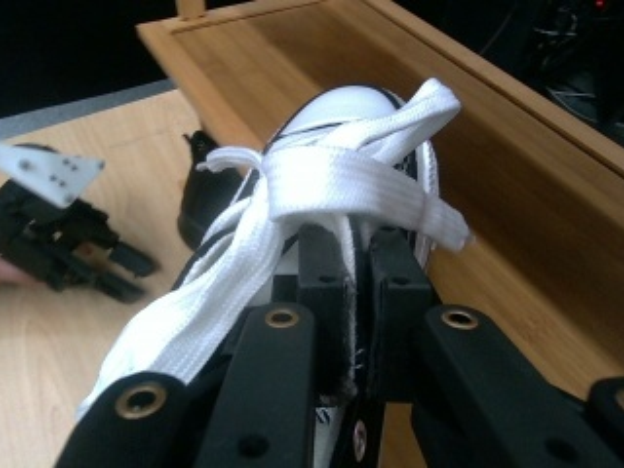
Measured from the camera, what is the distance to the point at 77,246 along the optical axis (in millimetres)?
378

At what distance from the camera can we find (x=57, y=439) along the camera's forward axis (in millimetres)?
320

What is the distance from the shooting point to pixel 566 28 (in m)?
1.647

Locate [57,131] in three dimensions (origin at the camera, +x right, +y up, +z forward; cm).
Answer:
(-33.1, 13.3, 54.1)

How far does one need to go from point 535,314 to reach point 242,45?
28.5 centimetres

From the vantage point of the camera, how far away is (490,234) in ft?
0.771

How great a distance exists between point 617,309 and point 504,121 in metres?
0.147

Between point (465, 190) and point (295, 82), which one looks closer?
point (465, 190)

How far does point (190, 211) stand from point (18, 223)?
13.4 cm

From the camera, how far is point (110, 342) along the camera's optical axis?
1.219ft

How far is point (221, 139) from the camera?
0.869ft

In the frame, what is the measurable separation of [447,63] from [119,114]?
1.432 feet

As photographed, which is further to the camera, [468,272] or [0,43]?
[0,43]

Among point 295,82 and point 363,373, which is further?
point 295,82

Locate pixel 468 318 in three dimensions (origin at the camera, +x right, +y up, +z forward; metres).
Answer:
(0.027, -0.015, 0.073)

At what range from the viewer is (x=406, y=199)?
0.102 meters

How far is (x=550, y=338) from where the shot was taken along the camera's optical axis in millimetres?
199

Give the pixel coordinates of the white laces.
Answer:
[350,180]
